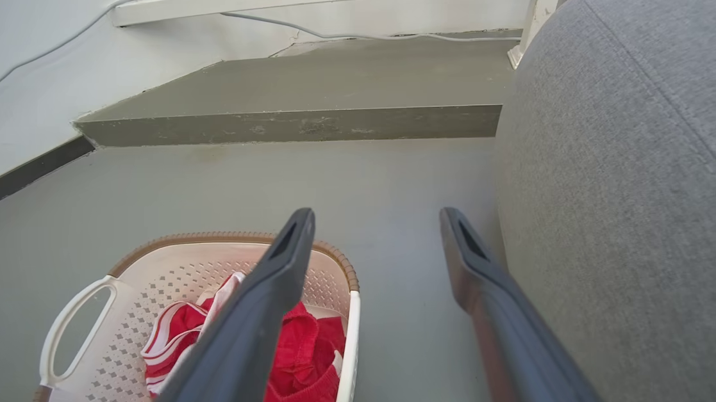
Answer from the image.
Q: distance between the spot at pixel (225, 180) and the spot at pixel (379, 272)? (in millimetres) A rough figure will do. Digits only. 369
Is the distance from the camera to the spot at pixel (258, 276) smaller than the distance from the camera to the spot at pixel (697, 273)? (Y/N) Y.
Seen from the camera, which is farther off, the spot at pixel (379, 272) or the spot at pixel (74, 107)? spot at pixel (74, 107)
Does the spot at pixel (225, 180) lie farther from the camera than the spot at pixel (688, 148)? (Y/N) Y.
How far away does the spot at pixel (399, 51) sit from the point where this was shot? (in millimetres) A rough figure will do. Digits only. 734
